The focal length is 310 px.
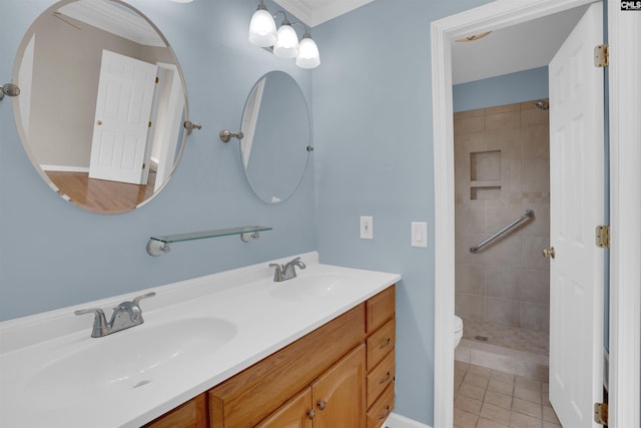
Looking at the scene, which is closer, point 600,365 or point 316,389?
point 316,389

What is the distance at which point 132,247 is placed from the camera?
109 cm

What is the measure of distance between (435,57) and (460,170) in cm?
181

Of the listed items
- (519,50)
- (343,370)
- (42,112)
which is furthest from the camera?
(519,50)

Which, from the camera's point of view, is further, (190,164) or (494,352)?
(494,352)

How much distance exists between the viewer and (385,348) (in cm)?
152

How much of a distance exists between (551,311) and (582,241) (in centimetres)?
66

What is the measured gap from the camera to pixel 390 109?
1.63 meters

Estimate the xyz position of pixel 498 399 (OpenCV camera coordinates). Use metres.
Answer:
(1.10, 1.14, 1.90)

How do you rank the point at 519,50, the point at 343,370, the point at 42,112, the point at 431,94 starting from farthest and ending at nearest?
the point at 519,50, the point at 431,94, the point at 343,370, the point at 42,112

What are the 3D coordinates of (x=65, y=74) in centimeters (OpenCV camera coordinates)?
(-78, -42, 94)

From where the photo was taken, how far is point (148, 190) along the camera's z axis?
3.73ft

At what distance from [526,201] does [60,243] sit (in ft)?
10.6

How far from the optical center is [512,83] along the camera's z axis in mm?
2799

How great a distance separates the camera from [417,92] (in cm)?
154

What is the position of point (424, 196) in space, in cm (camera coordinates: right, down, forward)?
(52, -9, 155)

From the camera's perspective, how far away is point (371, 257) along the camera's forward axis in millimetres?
1731

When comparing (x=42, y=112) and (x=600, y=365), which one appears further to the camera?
(x=600, y=365)

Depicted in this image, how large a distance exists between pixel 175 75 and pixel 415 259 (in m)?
1.36

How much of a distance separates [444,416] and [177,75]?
6.42ft

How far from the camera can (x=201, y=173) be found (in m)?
1.32

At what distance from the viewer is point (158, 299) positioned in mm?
1143

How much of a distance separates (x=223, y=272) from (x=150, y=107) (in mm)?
729
